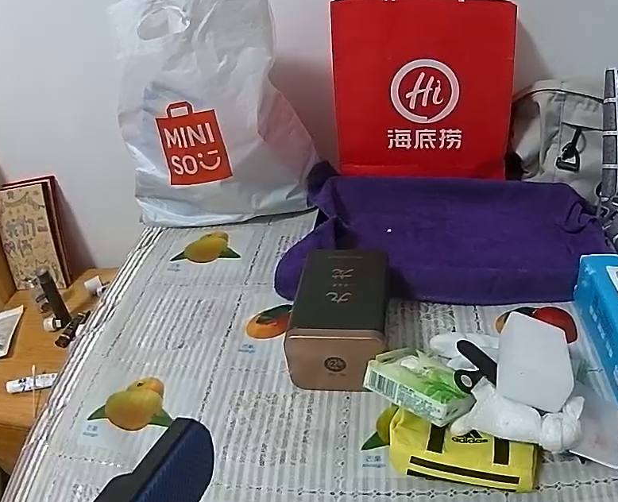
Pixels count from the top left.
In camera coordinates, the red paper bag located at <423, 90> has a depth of 58 centimetres.
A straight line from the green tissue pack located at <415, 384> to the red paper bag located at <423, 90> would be 39 centimetres long.
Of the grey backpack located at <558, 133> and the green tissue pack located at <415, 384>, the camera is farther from the grey backpack.
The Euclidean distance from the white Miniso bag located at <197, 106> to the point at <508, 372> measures 43 centimetres.
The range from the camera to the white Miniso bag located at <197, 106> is 53 centimetres.
